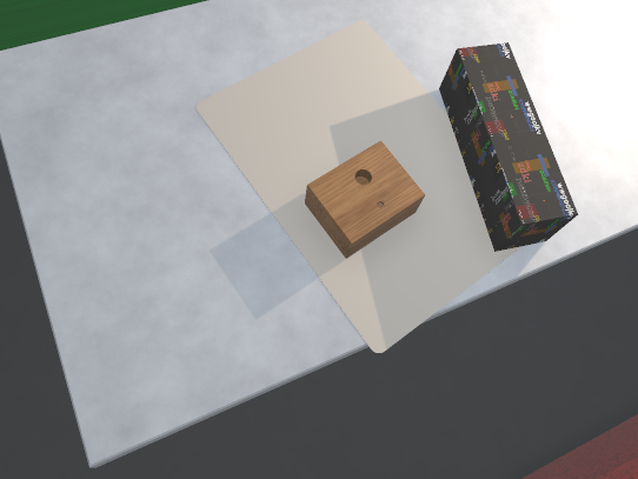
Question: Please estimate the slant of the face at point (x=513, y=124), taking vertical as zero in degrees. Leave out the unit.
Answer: 90

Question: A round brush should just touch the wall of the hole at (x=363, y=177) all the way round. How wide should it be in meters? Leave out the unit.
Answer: 0.020

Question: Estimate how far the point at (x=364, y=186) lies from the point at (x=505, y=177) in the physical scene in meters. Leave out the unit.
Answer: 0.165

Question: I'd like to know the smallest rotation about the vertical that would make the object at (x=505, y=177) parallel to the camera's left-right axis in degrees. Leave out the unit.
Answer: 78

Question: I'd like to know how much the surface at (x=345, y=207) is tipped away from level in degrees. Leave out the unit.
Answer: 0

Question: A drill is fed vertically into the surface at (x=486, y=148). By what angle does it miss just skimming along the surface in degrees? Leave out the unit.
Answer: 1

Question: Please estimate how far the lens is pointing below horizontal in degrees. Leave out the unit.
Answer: 69

